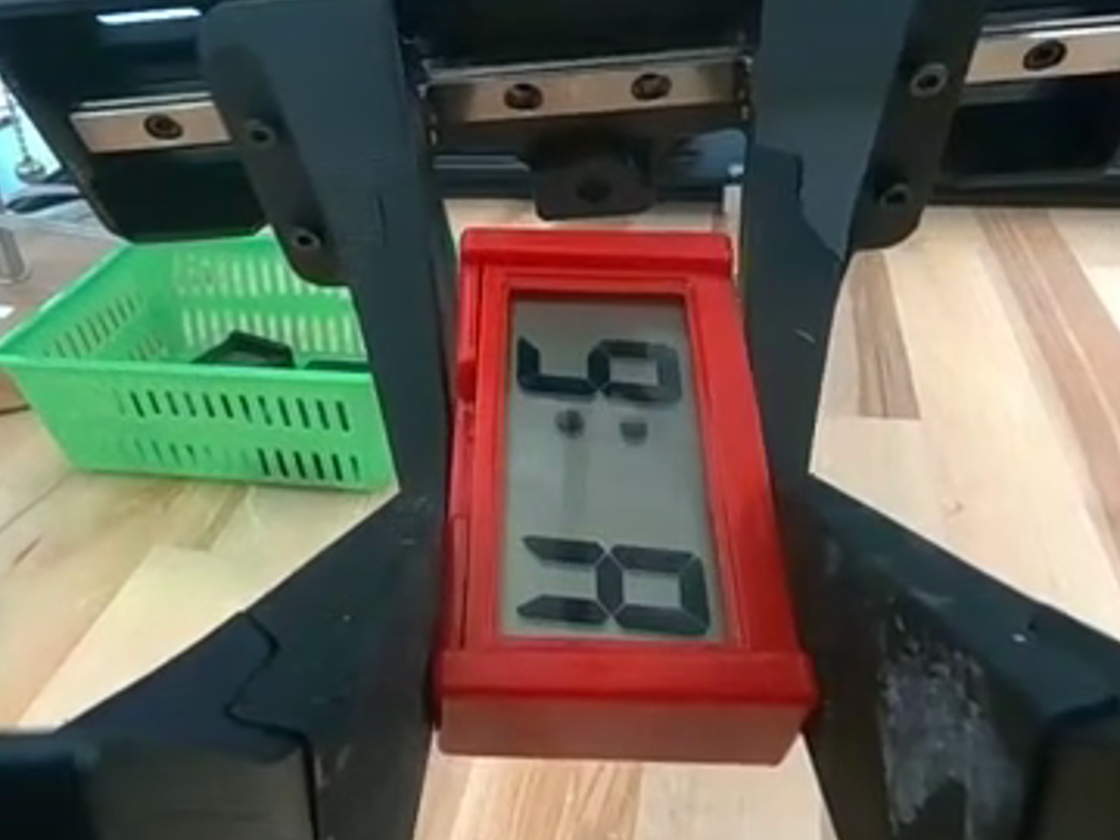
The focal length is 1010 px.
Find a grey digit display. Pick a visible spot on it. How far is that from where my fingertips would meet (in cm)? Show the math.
Where the fingertips would meet: pixel (616, 522), depth: about 11.0 cm
Grey digit display: pixel (611, 542), depth: about 10.2 cm
Ahead = object depth - fingertip depth = 10.2 - 11.0 = -0.8 cm
Right of the fingertips: about -0.1 cm
Down from the fingertips: about 0.1 cm
Distance = sqrt(ahead^2 + right^2 + down^2) = sqrt((-0.8)^2 + (-0.1)^2 + 0.1^2) = 0.8 cm
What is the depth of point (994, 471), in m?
0.35
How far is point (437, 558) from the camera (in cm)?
9.1
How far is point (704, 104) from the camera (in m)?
0.16
